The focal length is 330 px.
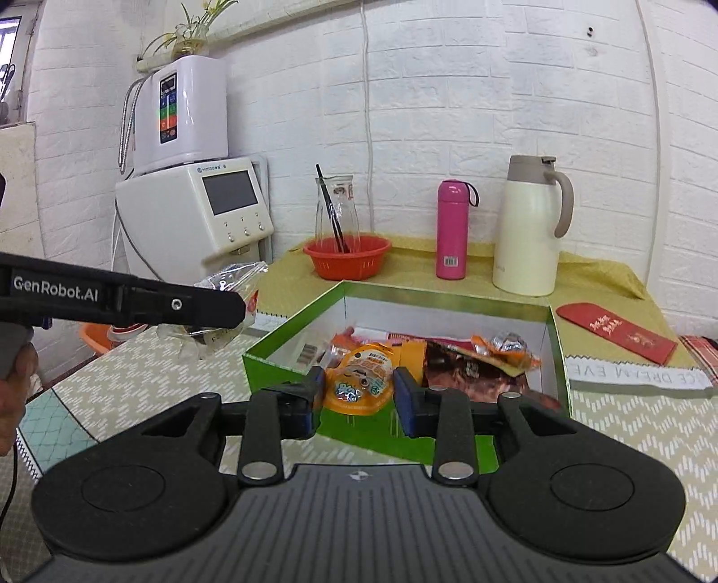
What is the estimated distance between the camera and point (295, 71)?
0.712 m

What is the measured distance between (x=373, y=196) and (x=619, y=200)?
569 millimetres

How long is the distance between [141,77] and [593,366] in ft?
4.747

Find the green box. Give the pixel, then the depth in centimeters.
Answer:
(447,298), 40.5 centimeters

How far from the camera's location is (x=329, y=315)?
43.8 cm

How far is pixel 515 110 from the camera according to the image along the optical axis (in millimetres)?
565

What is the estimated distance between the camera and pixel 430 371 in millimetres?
282

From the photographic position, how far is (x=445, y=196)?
62.6cm

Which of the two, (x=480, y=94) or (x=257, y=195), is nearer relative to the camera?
(x=480, y=94)

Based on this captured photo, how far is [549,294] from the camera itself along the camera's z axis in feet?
1.867

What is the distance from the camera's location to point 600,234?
57.6cm

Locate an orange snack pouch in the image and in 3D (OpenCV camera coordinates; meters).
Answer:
(361, 381), at (0.001, 0.036, 0.130)

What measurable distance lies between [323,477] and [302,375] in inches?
8.33

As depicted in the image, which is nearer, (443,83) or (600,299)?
(600,299)

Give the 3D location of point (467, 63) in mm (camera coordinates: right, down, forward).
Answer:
(230, -487, 564)

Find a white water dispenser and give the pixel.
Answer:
[197, 215]

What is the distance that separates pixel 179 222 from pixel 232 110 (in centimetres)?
38.2

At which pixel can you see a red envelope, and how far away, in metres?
(617, 332), 0.408 metres

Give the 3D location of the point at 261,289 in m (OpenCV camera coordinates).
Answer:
(-0.194, -0.004, 0.642)

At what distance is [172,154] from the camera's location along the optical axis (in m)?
0.676

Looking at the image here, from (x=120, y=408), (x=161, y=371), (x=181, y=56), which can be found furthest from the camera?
(x=181, y=56)
